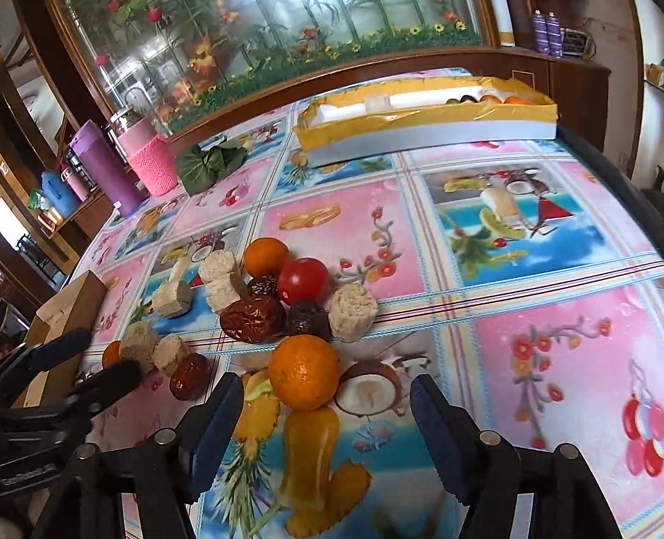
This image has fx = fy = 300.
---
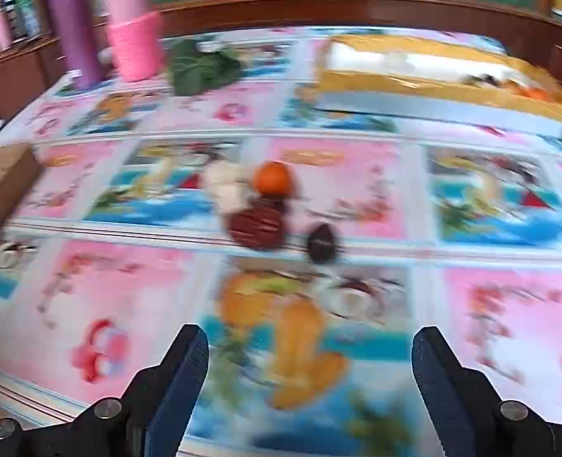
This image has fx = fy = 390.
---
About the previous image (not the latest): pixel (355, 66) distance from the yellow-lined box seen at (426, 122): 1.005 meters
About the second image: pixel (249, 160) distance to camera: 0.345 meters
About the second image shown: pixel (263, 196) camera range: 0.281 meters
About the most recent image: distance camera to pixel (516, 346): 0.185 meters
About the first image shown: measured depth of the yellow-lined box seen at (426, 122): 0.254 meters
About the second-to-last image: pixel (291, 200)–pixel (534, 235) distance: 0.212 meters
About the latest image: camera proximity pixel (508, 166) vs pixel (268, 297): Pixel (268, 297)
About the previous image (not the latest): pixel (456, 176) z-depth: 0.230 meters
